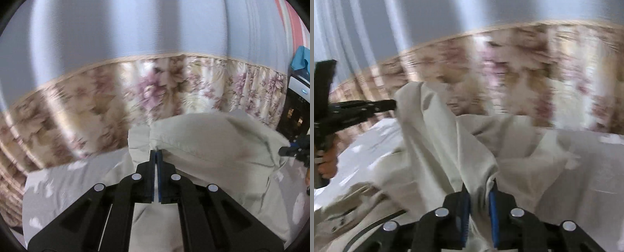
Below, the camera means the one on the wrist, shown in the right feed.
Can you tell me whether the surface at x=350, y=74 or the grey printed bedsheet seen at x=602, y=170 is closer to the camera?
That's the grey printed bedsheet seen at x=602, y=170.
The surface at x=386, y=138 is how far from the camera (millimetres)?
558 mm, roughly.
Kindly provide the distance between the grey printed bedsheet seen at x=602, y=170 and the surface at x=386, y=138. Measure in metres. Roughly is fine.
About 0.63 m apart.
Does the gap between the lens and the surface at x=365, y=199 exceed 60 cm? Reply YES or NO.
NO
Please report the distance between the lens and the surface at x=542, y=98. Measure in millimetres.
It's about 454 mm away.
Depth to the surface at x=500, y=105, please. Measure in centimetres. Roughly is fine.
Depth: 46 cm.
